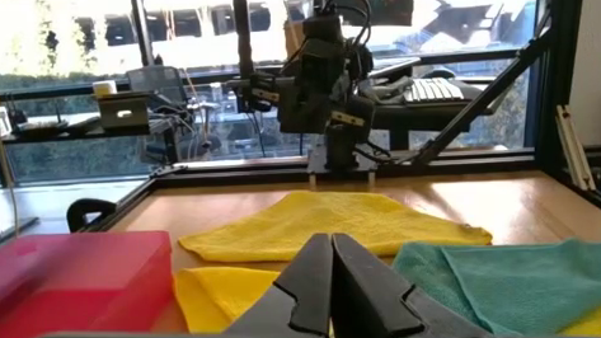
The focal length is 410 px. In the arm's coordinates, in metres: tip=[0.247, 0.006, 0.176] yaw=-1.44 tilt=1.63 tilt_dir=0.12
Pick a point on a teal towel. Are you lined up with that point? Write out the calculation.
Teal towel: pixel (521, 289)
Where the gripper would land, going straight down: below the image
Offset right in the image ≈ 0.188 m
Offset up in the image ≈ 0.236 m
Image right, in the arm's axes = (cos(yaw), sin(yaw)) = (cos(-1.44), sin(-1.44)) = (0.130, -0.991)
Image up, in the arm's axes = (-sin(yaw), cos(yaw)) = (0.991, 0.130)
Move = offset right * image right + offset up * image up = 0.188 * (0.130, -0.991) + 0.236 * (0.991, 0.130) = (0.258, -0.156) m
Target = tip + move = (0.247, 0.006) + (0.258, -0.156) = (0.505, -0.150) m
Length of the move = sqrt(0.258^2 + (-0.156)^2) = 0.301 m
Lined up (within 0.02 m)? 0.301 >= 0.02, so no
